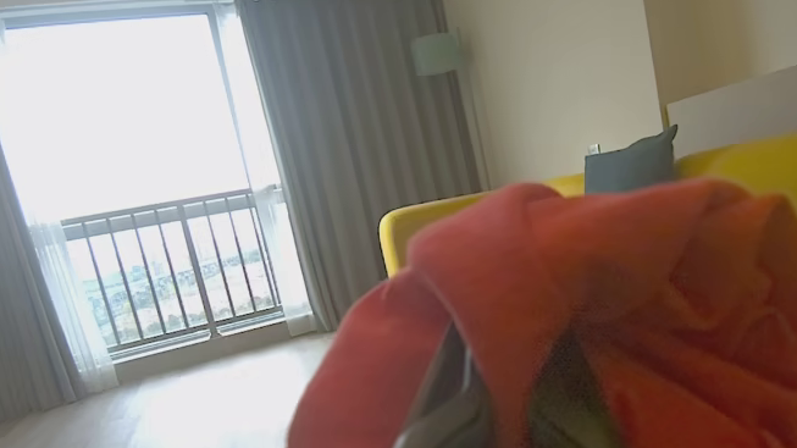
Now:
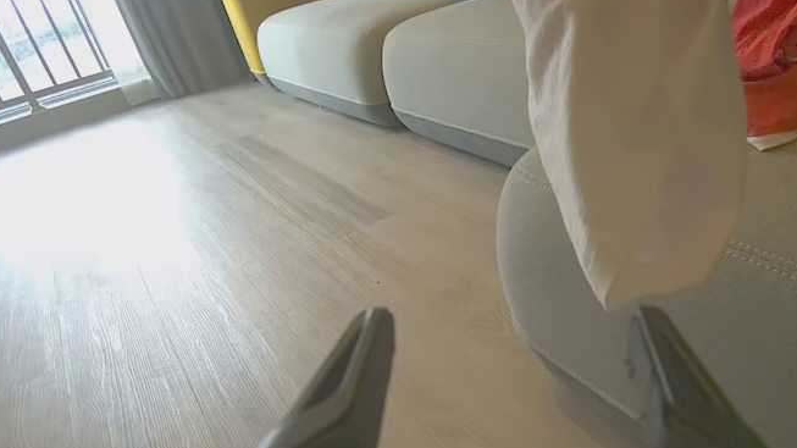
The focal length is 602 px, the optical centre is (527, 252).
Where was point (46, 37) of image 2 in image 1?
[236, 278]
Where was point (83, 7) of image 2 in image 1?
[270, 256]
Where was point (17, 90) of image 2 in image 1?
[203, 319]
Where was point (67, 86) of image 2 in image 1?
[244, 317]
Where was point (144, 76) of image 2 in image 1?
[307, 312]
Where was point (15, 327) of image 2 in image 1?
out of view
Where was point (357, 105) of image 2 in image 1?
hidden
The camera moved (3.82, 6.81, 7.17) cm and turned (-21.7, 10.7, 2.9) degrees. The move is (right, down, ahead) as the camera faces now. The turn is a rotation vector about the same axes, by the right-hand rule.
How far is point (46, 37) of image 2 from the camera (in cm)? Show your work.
Same point in image 1: (236, 278)
Lens distortion: too large to triangulate
Depth by eye ≈ 290.5 cm
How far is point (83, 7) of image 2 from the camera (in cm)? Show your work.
Same point in image 1: (270, 256)
Lens distortion: too large to triangulate
Depth by eye ≈ 294.2 cm
